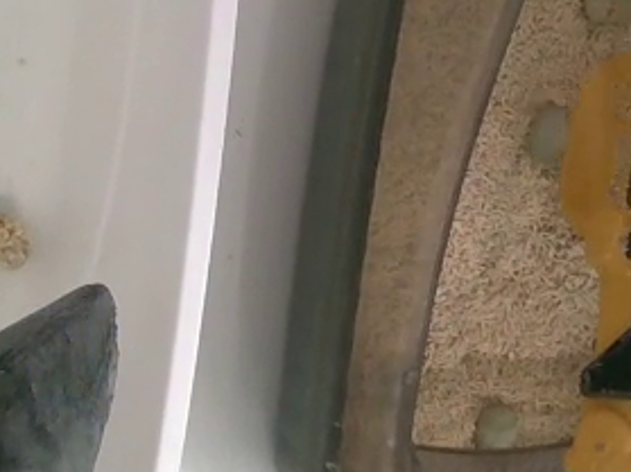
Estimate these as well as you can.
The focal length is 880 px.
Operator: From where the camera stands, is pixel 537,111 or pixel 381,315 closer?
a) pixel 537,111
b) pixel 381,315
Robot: b
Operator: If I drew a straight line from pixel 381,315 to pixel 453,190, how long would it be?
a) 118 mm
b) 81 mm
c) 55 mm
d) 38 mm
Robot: c
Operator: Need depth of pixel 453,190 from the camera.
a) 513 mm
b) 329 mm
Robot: b
